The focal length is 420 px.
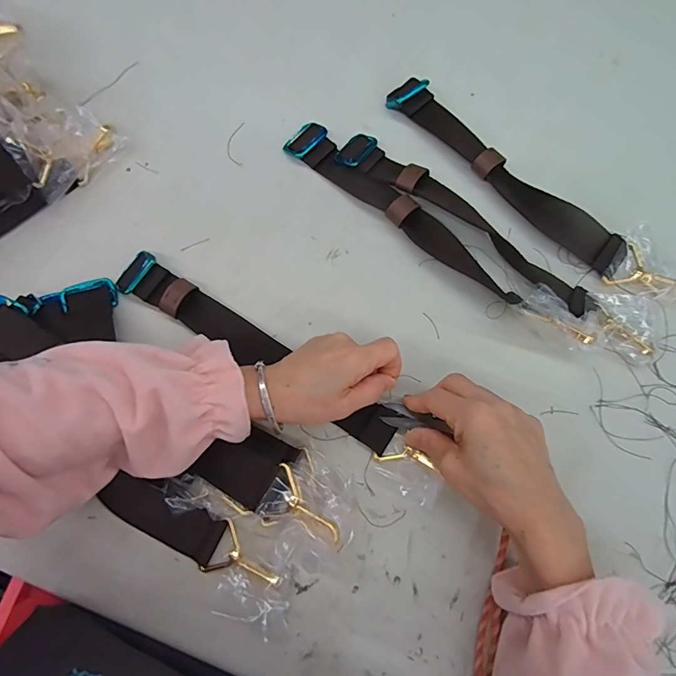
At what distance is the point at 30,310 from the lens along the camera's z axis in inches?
13.83

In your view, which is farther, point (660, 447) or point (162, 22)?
point (162, 22)

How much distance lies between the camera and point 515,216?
39.3 cm

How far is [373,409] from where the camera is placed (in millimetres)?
347

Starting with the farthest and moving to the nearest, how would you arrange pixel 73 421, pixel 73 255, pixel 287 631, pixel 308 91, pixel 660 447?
pixel 308 91 → pixel 73 255 → pixel 660 447 → pixel 287 631 → pixel 73 421

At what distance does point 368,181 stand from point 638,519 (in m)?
0.366

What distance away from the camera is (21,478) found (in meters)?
0.239

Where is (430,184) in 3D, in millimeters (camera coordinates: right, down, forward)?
(89, -148, 399)

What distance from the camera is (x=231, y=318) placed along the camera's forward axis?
0.373m

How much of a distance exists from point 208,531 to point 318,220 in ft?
0.938

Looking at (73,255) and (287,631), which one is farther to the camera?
(73,255)

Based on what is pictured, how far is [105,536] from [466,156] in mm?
465

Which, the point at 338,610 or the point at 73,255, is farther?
the point at 73,255

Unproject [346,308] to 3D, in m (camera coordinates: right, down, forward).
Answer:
(0.008, -0.027, 0.377)

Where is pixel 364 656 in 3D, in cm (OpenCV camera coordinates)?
(1.9, 22.9, 29.8)

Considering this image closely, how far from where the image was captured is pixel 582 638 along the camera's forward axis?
226mm

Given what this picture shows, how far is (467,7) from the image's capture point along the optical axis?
1.542ft

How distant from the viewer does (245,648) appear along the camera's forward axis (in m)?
0.299

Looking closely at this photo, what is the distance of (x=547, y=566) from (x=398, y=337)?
198mm

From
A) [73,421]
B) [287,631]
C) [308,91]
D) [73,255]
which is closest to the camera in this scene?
[73,421]

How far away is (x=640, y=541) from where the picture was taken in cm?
31.8

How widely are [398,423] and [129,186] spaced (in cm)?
34.9

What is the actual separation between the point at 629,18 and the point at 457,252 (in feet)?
1.168
